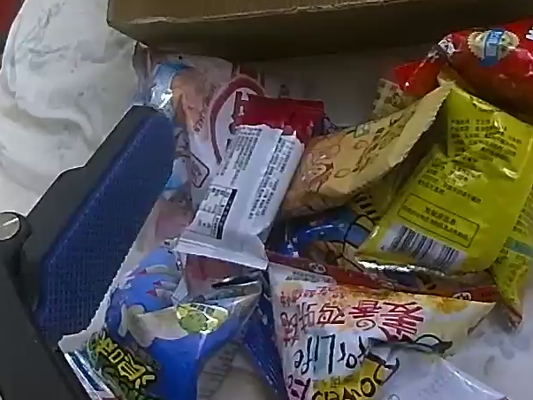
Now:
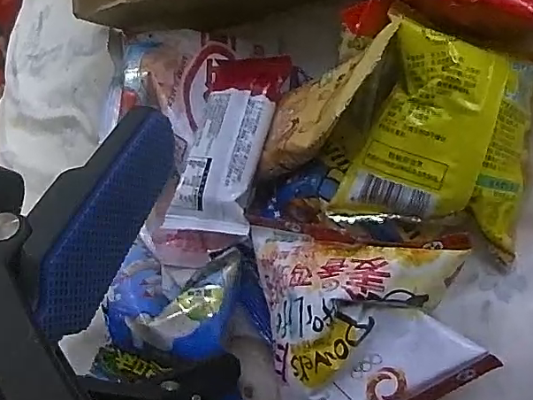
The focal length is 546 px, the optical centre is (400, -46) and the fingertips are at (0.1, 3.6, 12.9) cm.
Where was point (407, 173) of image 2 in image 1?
[439, 229]
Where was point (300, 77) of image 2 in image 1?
[326, 123]
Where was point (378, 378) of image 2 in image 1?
out of view
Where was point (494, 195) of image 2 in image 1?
[516, 258]
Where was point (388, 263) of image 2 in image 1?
[421, 308]
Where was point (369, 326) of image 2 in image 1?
[395, 367]
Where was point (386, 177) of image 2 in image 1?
[420, 230]
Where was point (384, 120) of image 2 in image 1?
[423, 177]
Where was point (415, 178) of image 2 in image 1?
[447, 234]
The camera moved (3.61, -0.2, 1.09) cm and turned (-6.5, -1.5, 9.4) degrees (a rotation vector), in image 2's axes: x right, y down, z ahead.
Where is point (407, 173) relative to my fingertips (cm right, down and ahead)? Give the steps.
In image 1: (439, 229)
Lens distortion: too large to triangulate
Depth by eye ~ 20.7 cm
Right of the camera ~ 0.3 cm
Down from the camera ~ 8.8 cm
Offset = (right, down, depth) - fingertips = (0.3, 8.8, 20.7) - (0.1, 3.6, 12.9) = (0.2, 5.2, 7.8) cm
Is that point where the fingertips would close? no
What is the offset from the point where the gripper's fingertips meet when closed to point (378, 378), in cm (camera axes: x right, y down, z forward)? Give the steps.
In image 1: out of view, so can't triangulate
Depth by eye ~ 15.1 cm
Right of the camera ~ -0.8 cm
Down from the camera ~ 15.1 cm
Offset = (right, down, depth) - fingertips = (-0.8, 15.1, 15.1) - (0.1, 3.6, 12.9) = (-0.9, 11.5, 2.2) cm
Is that point where the fingertips would close? no
